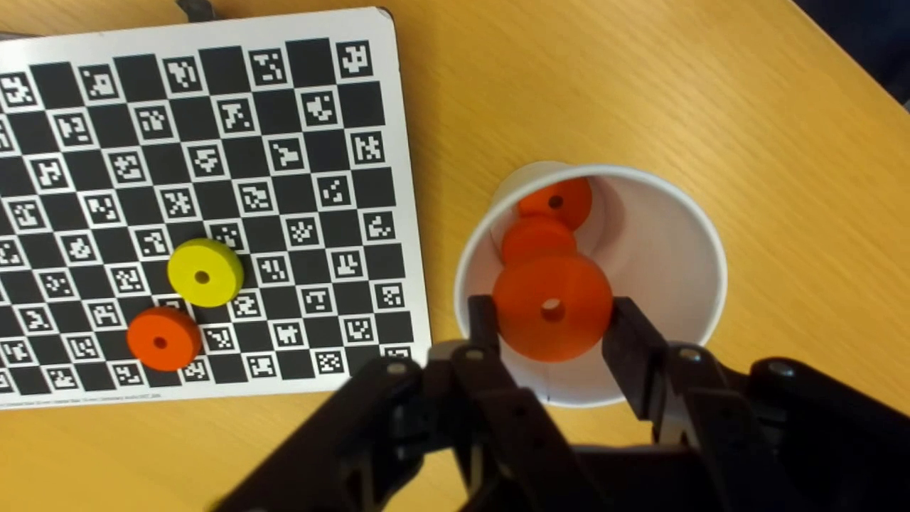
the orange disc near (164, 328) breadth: 37mm.
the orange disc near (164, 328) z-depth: 281mm.
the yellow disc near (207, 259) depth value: 264mm.
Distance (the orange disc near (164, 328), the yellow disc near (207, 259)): 51mm.
